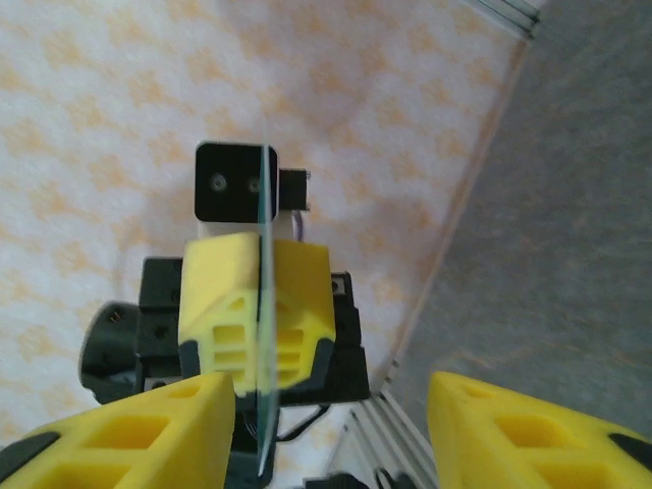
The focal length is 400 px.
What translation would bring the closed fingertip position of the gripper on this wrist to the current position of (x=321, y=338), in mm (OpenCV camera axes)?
(-3, -3, 38)

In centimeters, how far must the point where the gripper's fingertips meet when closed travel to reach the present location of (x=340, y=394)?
8.6

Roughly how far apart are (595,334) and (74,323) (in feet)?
2.25

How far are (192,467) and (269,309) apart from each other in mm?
52

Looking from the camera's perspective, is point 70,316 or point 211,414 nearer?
point 211,414

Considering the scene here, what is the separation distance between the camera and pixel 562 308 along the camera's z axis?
0.38 meters

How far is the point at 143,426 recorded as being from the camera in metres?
0.07

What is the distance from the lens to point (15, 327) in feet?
1.96

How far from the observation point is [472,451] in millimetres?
66

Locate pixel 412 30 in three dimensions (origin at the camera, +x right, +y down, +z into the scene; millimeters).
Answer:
(142, -365, 683)

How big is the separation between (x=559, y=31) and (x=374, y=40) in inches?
10.99

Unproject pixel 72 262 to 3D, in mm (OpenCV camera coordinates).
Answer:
(-395, 32, 606)

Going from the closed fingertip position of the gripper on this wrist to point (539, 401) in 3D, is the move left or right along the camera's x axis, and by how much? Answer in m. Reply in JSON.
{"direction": "right", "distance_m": 0.039}

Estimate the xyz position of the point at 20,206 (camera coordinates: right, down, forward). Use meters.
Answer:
(-0.460, -0.052, 0.587)

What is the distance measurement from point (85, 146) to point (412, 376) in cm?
59.8

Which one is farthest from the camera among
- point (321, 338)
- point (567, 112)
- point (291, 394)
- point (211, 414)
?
point (567, 112)

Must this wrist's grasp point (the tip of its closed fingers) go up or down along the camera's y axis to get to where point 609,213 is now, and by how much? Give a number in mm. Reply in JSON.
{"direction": "up", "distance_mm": 62}

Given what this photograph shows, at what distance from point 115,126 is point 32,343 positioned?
0.36m

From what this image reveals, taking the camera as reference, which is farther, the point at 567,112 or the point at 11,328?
the point at 11,328

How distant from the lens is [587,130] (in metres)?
0.44

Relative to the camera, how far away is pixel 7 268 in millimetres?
590

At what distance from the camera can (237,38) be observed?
0.63m

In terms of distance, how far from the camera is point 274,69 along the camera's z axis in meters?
0.64

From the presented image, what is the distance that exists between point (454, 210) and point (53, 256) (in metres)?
0.66

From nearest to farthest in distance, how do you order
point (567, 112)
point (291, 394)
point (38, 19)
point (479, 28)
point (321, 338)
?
point (321, 338)
point (291, 394)
point (567, 112)
point (38, 19)
point (479, 28)

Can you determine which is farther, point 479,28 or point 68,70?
point 479,28

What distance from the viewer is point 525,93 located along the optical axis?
1.954 ft
